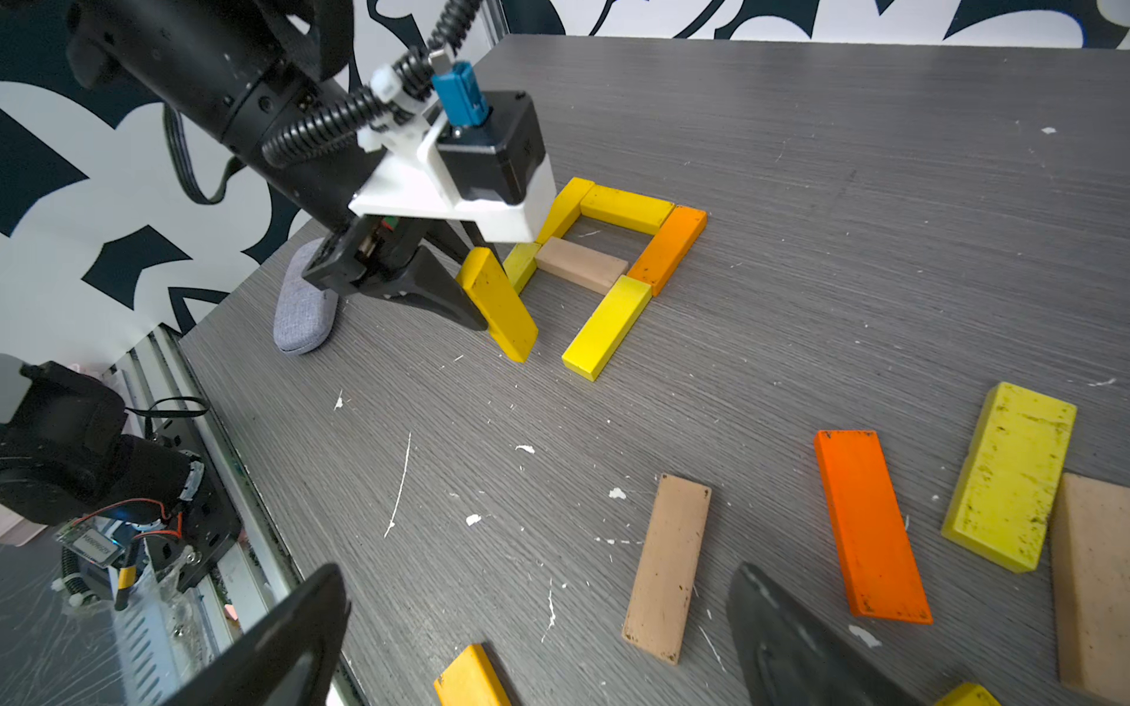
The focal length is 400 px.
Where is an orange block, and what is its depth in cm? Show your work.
Pixel: (873, 542)
Endpoints: (836, 539), (902, 519)
Size in pixels = √((902 - 836)² + (539 - 519)²) = 69 px
Physical size ≈ 3.3 cm
Distance = focal length · physical size / size in pixels = 400 · 3.3 / 69 = 19.1 cm
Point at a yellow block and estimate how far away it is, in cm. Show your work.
Pixel: (614, 317)
Endpoints: (576, 372), (638, 281)
Size in pixels = √((638 - 576)² + (372 - 281)²) = 110 px
Physical size ≈ 9.0 cm
Distance = focal length · physical size / size in pixels = 400 · 9.0 / 110 = 32.7 cm
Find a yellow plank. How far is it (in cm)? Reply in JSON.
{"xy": [480, 277], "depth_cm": 24.9}
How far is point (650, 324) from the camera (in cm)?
32.4
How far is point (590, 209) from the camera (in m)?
0.402
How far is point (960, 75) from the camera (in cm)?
35.1
